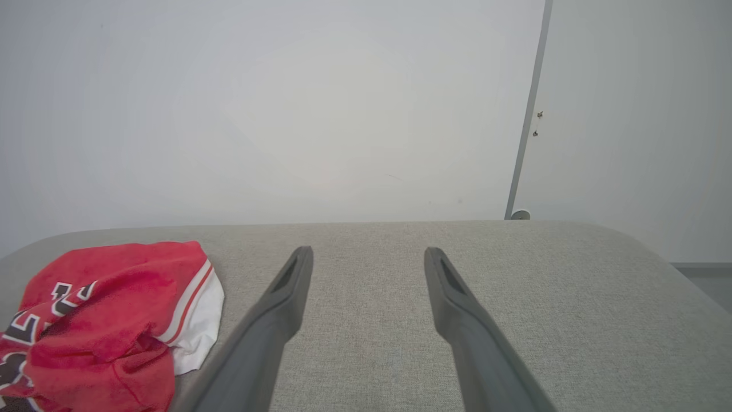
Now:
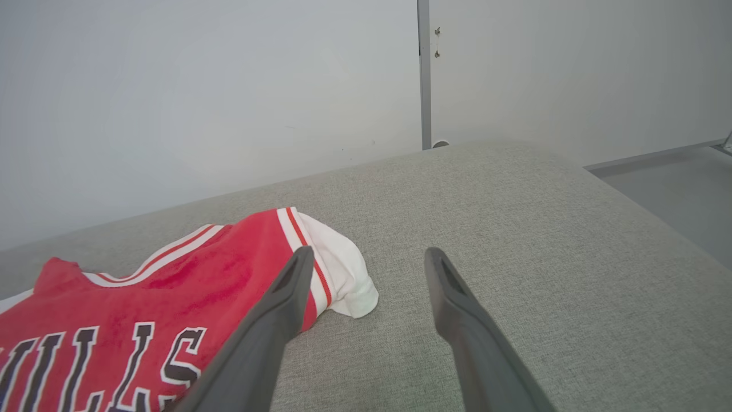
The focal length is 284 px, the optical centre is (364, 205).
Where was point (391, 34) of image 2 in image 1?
[499, 112]
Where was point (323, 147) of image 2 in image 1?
[413, 196]
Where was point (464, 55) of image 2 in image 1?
[561, 138]
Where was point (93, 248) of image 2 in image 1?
[225, 243]
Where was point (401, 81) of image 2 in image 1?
[499, 153]
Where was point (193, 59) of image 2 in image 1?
[329, 107]
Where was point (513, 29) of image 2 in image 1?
[614, 122]
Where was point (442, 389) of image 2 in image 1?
out of view
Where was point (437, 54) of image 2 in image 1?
[535, 133]
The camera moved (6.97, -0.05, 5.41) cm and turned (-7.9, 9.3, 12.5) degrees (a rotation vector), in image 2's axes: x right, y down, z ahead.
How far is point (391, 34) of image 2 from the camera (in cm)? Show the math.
Match in image 1: (499, 112)
Lens distortion: small
With the camera's turn undone = (499, 112) rotated by (7.9, -9.3, -12.5) degrees = (426, 50)
Disparity in x = 426 - 391 = 35 px
Pixels from centre = 426 - 364 = 62 px
Depth = (focal length · move right - pixels from centre · move ahead) / disparity = (284 · 6.97 - 62 · 5.41) / 35 = (1979.48 - 335.42) / 35 = 1644.06 / 35 = 47.0 cm
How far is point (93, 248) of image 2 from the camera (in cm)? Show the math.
Match in image 1: (225, 243)
Lens distortion: too large to triangulate
Depth by eye ≈ 33.3 cm
